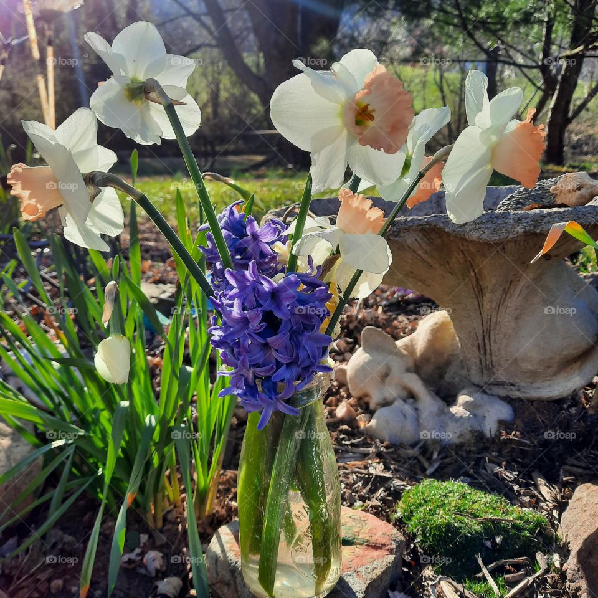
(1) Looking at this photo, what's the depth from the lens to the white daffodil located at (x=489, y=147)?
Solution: 18.3 in
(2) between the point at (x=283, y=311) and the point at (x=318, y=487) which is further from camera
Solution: The point at (x=318, y=487)
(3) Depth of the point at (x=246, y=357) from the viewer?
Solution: 18.5 in
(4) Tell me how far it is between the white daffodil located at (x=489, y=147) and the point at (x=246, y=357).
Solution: 7.3 in
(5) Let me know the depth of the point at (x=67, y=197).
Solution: 18.2 in
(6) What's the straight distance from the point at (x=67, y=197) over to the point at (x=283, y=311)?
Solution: 5.5 in
